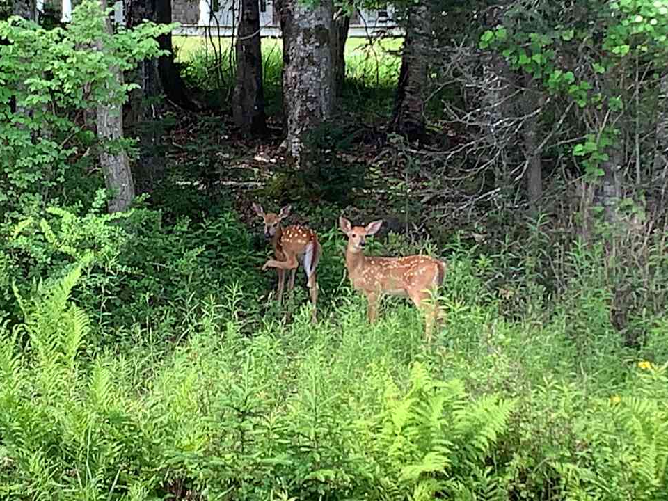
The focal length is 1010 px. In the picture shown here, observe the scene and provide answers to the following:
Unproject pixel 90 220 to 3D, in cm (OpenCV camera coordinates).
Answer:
(-159, -19, 656)

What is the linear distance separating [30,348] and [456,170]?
4.67 m

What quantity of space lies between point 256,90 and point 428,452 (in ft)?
39.3

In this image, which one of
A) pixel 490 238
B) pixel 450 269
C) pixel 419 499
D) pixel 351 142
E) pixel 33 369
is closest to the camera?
pixel 419 499

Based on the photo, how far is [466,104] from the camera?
9879 mm

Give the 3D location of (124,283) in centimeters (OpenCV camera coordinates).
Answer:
(-149, 24, 717)

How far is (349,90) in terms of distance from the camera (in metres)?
18.9

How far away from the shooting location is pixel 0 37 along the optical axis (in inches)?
312

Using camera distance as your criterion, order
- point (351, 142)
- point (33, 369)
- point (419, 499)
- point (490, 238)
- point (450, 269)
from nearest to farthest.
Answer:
point (419, 499)
point (33, 369)
point (450, 269)
point (490, 238)
point (351, 142)

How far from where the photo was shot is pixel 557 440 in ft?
13.7

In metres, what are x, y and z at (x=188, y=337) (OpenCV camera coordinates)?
(-0.86, 0.52, 6.00)

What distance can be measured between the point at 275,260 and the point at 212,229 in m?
0.97

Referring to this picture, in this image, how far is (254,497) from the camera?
3.88m

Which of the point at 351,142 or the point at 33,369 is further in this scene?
the point at 351,142

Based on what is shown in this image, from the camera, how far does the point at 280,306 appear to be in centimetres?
717

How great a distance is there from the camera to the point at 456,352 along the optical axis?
5.37 m

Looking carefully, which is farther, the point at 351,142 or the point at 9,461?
the point at 351,142

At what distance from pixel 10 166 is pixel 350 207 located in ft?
14.8

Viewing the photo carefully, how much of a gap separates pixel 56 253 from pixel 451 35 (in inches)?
157

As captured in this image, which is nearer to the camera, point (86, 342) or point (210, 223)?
point (86, 342)

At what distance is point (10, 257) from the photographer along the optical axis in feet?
21.4

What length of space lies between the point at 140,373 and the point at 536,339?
7.10 ft

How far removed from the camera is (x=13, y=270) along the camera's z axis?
21.0 feet
